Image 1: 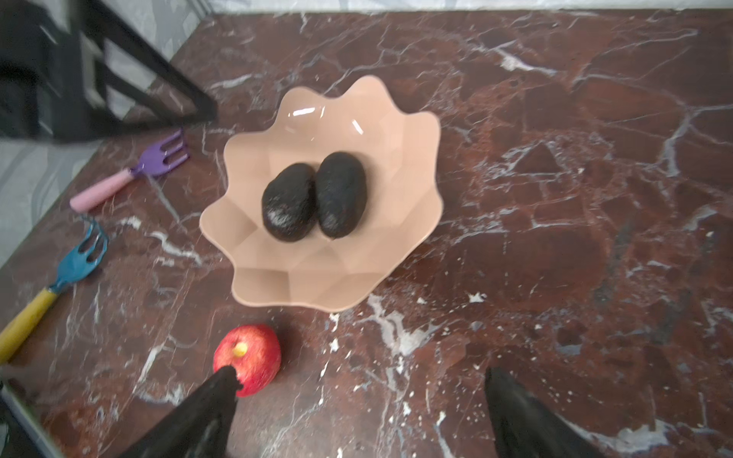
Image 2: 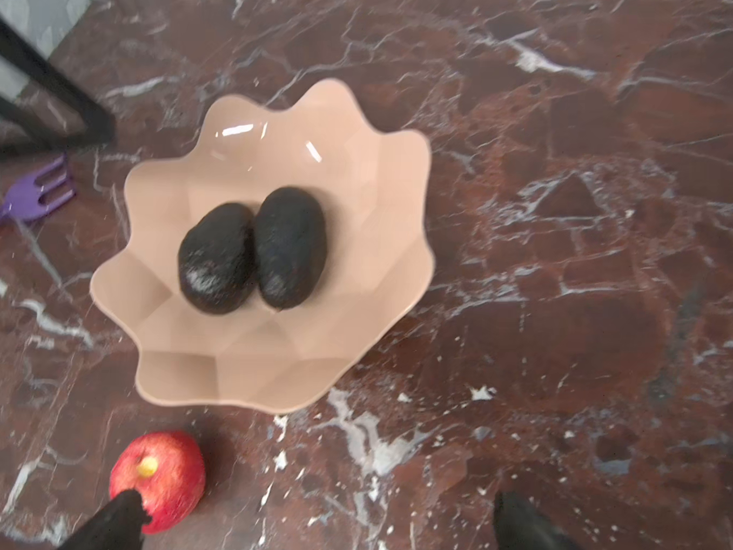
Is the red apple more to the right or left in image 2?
left
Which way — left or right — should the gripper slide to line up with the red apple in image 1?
left
